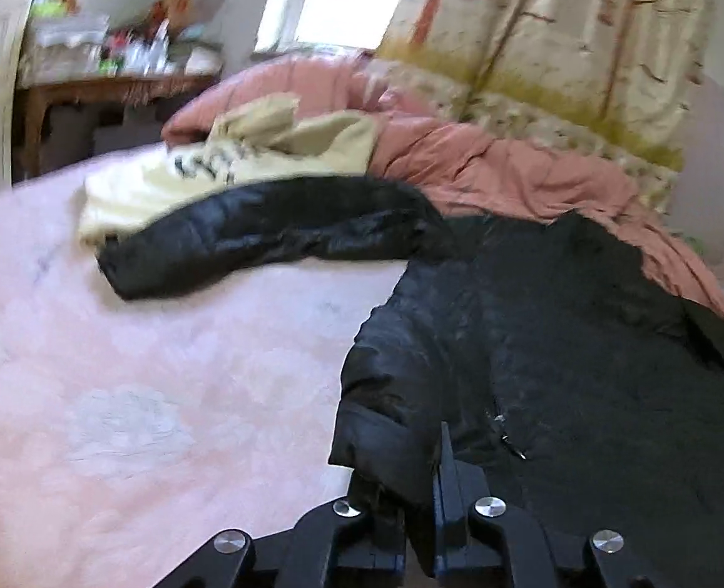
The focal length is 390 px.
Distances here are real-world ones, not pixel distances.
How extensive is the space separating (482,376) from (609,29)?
133.2cm

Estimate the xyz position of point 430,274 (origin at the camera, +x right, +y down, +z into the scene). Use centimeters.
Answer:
(8.5, -2.5, 47.9)

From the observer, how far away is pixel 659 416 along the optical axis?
0.959 feet

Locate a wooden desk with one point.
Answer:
(119, 89)

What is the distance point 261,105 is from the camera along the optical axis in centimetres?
60.5

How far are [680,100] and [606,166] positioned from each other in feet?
2.228

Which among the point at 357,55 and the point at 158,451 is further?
the point at 357,55

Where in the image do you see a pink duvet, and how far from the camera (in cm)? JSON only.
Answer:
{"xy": [507, 171], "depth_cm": 78.7}

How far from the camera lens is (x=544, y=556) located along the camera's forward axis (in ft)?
0.172

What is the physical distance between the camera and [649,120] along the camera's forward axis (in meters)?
0.973

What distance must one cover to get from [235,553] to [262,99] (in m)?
0.711

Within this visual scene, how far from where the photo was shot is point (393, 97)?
3.223 feet

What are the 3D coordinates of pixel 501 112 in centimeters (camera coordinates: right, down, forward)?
(45.7, -64.0, 116.2)

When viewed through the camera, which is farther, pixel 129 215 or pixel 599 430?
pixel 129 215

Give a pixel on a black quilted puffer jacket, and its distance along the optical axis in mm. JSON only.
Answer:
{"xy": [601, 365], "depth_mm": 352}

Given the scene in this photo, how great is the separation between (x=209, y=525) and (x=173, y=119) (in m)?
0.775

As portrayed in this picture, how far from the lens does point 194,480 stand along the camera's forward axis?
0.204 m

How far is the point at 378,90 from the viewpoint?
0.752 meters

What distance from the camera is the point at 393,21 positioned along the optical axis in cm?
111.5

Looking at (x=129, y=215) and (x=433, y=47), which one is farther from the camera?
(x=433, y=47)
